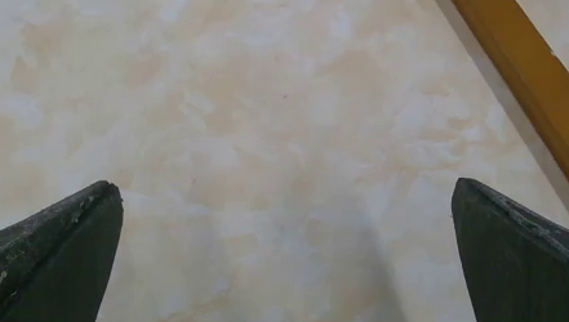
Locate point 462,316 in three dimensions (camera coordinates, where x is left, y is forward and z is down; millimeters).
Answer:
(-63, 200, 55)

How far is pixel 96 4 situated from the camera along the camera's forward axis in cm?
27.9

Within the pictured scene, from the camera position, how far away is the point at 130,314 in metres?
0.207

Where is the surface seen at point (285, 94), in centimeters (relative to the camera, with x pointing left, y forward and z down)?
(-0.1, 24.8, -3.0)

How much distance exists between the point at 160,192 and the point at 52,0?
0.419 feet

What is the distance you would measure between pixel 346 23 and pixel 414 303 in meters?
0.134

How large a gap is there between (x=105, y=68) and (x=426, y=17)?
0.508ft

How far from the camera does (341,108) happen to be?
24.3 centimetres

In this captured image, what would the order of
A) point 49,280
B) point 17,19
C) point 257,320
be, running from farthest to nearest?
1. point 17,19
2. point 257,320
3. point 49,280

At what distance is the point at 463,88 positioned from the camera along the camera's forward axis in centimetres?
24.5

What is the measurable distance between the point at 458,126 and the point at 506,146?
0.021 metres

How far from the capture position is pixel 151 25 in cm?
27.1

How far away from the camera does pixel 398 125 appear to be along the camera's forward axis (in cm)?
23.8

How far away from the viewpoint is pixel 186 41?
0.265 m

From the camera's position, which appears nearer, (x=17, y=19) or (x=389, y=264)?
(x=389, y=264)

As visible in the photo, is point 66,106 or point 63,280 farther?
point 66,106

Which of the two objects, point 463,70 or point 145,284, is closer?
point 145,284

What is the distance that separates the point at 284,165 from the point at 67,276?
0.125 meters

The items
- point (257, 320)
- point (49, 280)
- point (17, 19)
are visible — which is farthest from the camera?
point (17, 19)

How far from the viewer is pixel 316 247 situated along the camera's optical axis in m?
0.215

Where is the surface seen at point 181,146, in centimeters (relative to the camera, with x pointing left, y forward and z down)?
(4.4, 23.9, -0.7)

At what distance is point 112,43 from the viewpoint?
267mm
